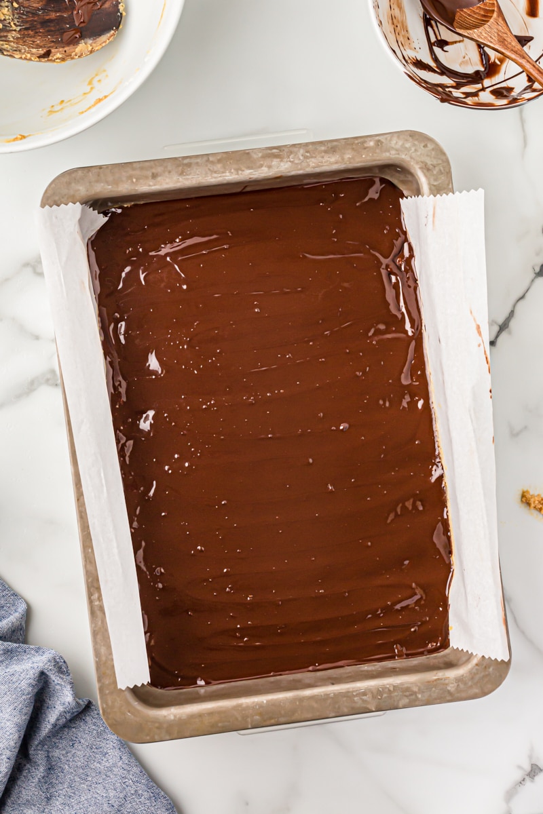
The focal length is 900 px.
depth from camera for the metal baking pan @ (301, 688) about 59cm
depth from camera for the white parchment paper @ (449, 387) about 59cm
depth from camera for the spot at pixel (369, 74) about 60cm
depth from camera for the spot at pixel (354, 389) about 59cm
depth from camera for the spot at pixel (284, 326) about 59cm
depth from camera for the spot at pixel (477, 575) about 59cm
